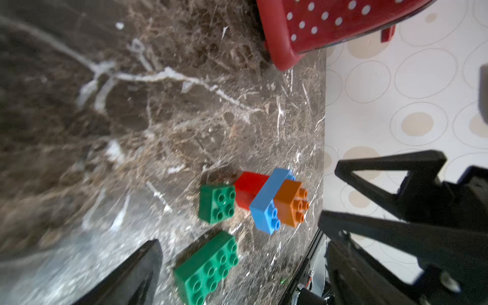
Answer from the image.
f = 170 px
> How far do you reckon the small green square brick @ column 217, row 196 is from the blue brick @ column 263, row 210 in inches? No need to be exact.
2 inches
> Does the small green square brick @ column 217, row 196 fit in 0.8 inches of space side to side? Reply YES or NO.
NO
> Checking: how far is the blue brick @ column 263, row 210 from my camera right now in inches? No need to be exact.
6 inches
